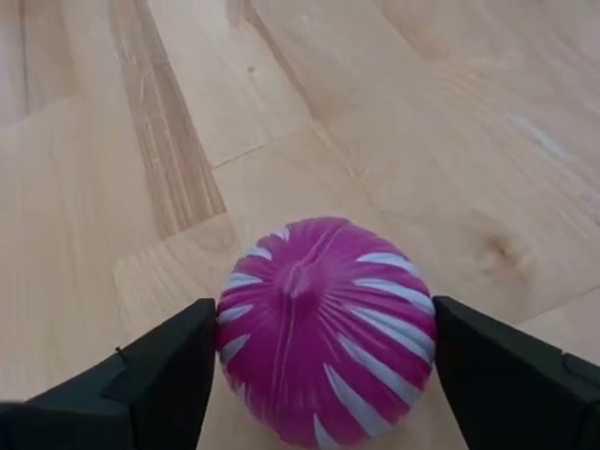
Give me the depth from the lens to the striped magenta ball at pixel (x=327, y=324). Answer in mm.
89 millimeters

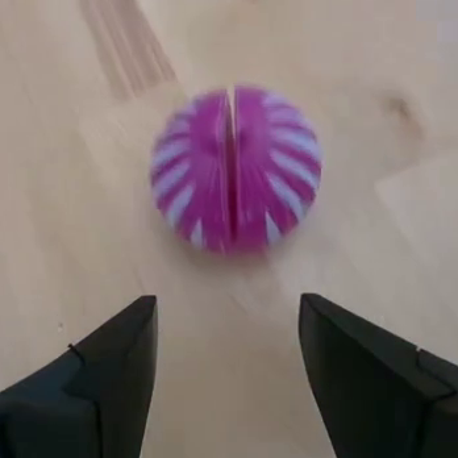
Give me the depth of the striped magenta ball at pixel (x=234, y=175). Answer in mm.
121 millimeters

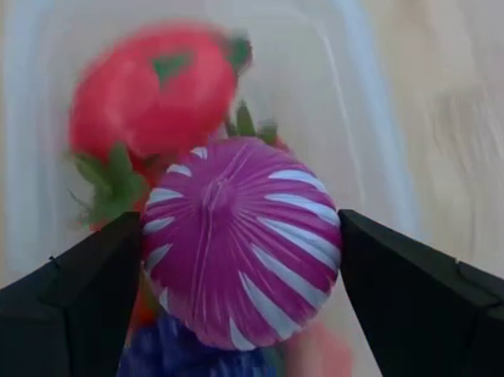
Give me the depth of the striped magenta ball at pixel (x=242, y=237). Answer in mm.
88 millimeters

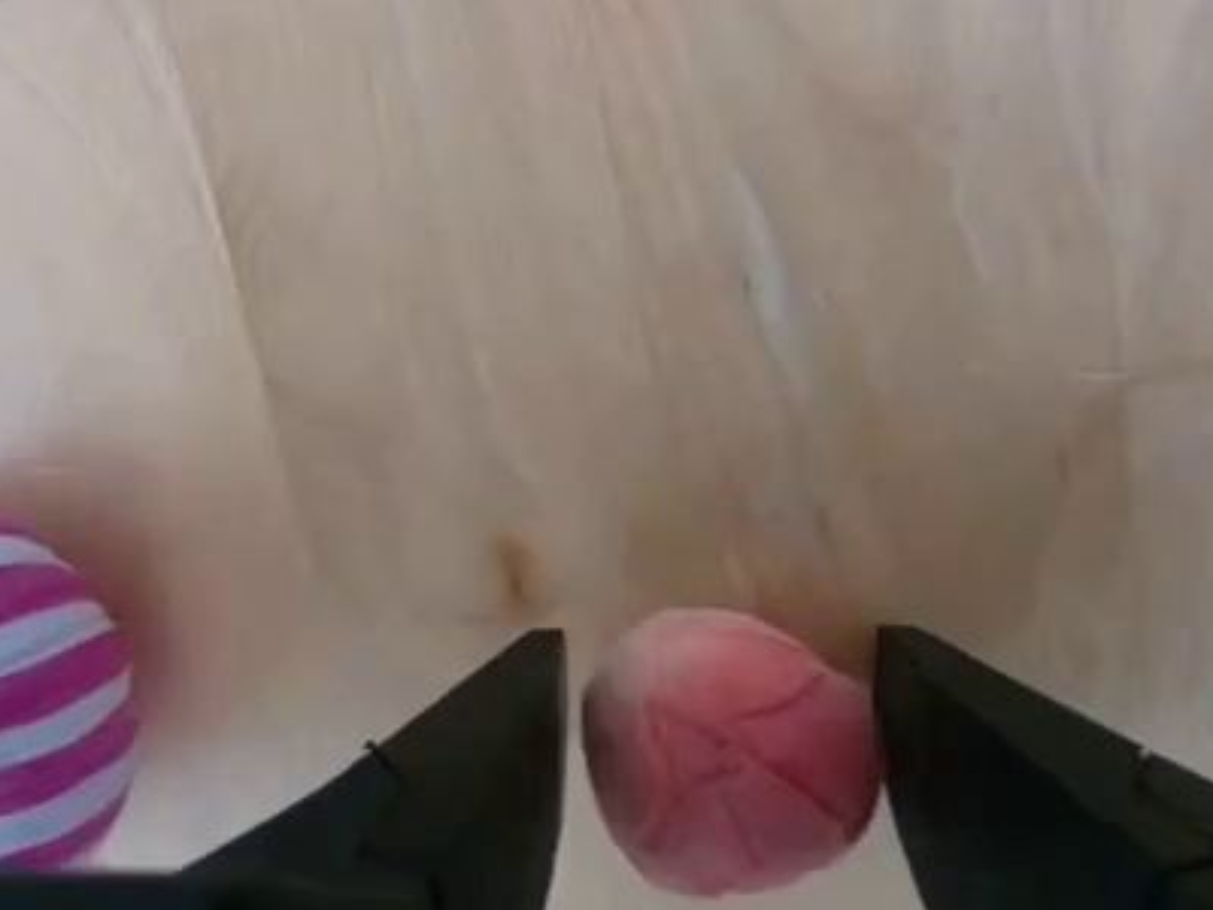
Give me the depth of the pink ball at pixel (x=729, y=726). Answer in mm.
95 millimeters

